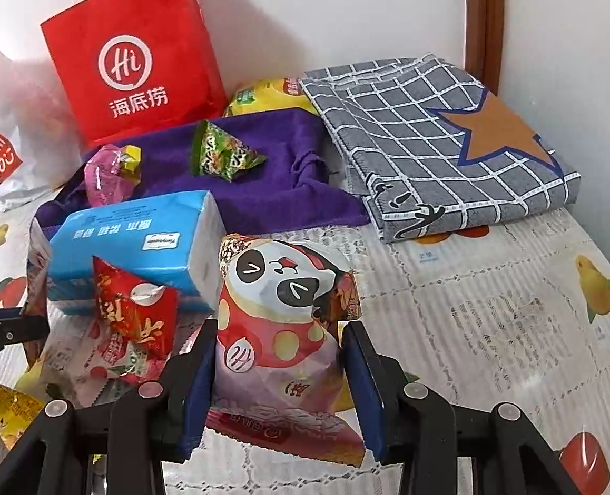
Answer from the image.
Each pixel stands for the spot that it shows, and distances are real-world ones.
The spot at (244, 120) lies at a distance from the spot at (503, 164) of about 13.0 inches.
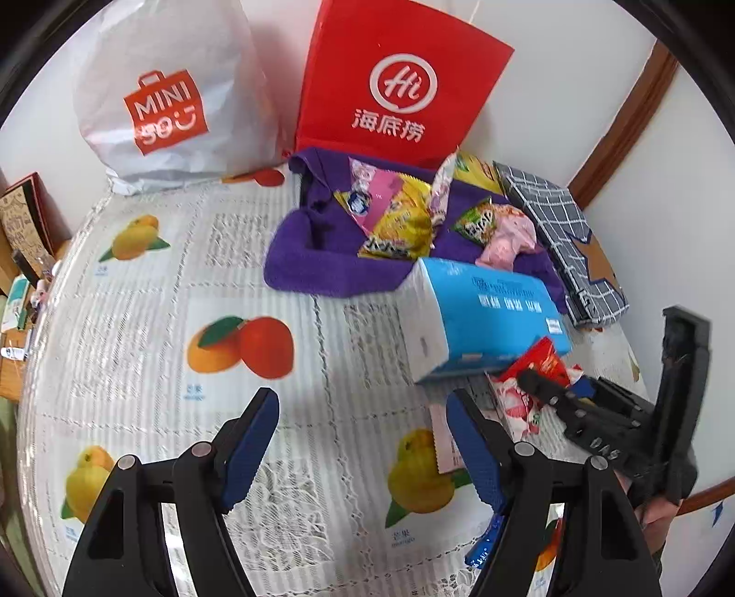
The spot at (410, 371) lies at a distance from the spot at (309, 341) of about 3.3 inches.
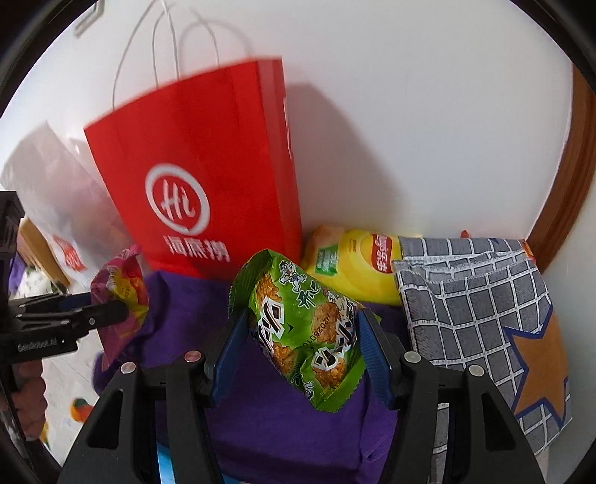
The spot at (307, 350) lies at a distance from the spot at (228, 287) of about 8.0 inches.
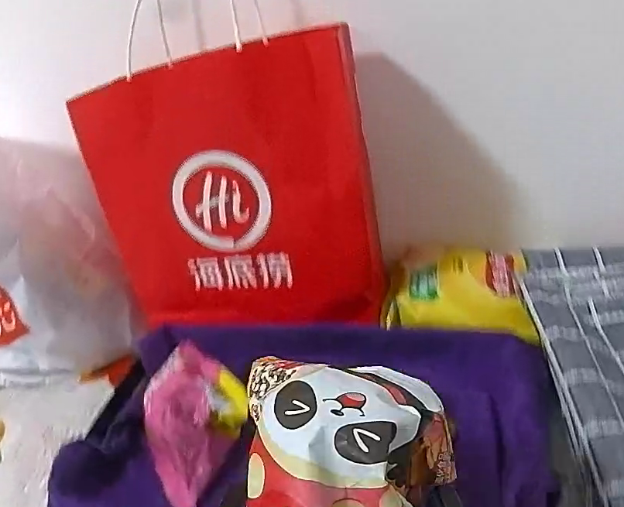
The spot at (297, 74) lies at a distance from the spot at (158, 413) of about 9.8 inches.
